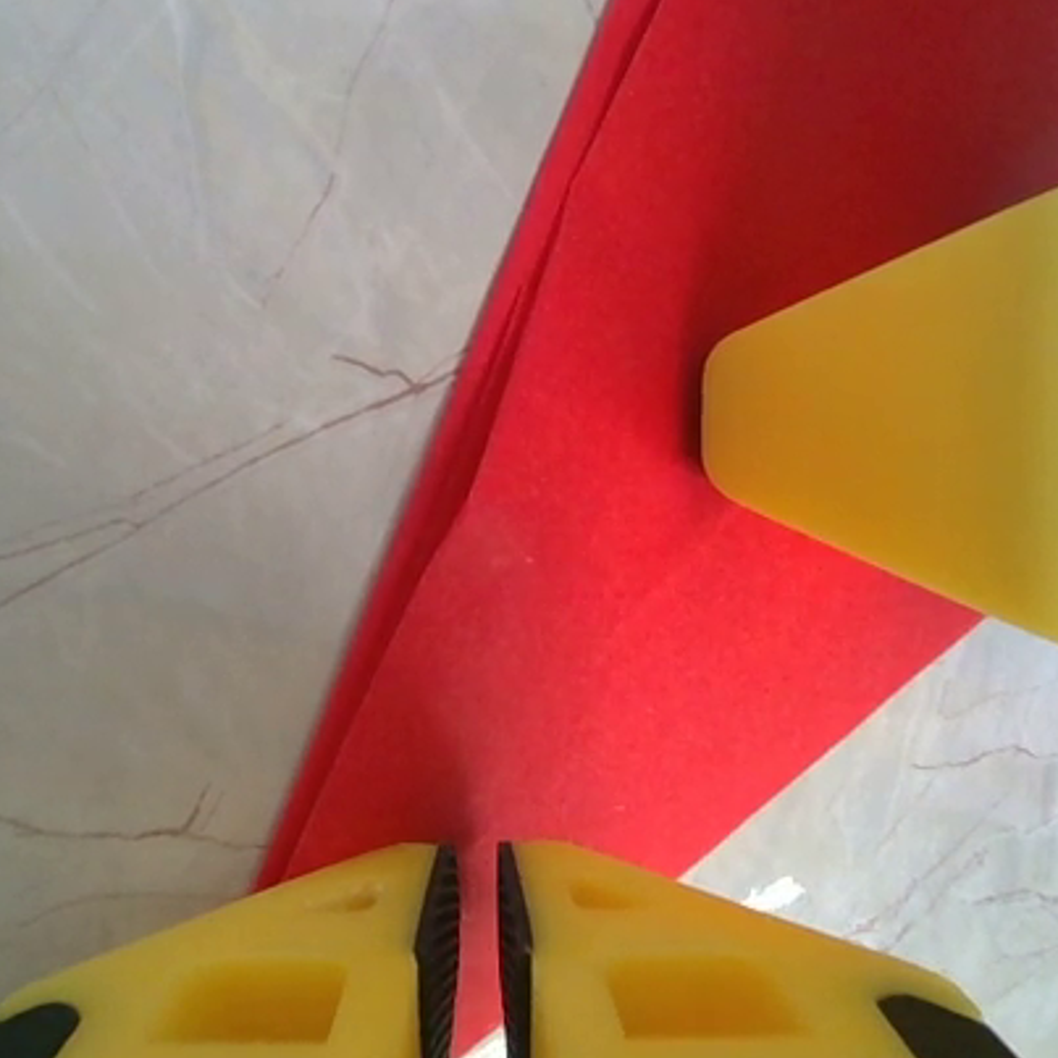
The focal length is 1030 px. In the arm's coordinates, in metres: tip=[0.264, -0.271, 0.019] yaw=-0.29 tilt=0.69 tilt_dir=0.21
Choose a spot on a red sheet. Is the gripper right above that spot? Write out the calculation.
Red sheet: pixel (841, 64)
Spot straight below the gripper: (449, 877)
Offset right in the picture ≈ 0.049 m
Offset up in the picture ≈ 0.078 m
Picture right, in the arm's axes = (cos(yaw), sin(yaw)) = (cos(-0.29), sin(-0.29)) = (0.958, -0.286)
Picture up, in the arm's axes = (-sin(yaw), cos(yaw)) = (0.286, 0.958)
Move = offset right * picture right + offset up * picture up = 0.049 * (0.958, -0.286) + 0.078 * (0.286, 0.958) = (0.069, 0.061) m
Goal = tip + move = (0.264, -0.271) + (0.069, 0.061) = (0.333, -0.210) m
Distance to move = sqrt(0.069^2 + 0.061^2) = 0.092 m
Lined up (within 0.02 m)? 0.092 >= 0.02, so no
